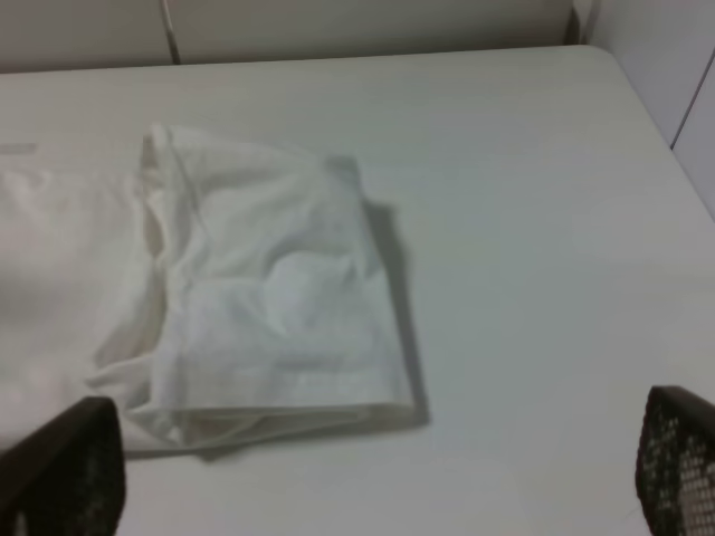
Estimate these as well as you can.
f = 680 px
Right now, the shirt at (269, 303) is 321 millimeters from the gripper tips.
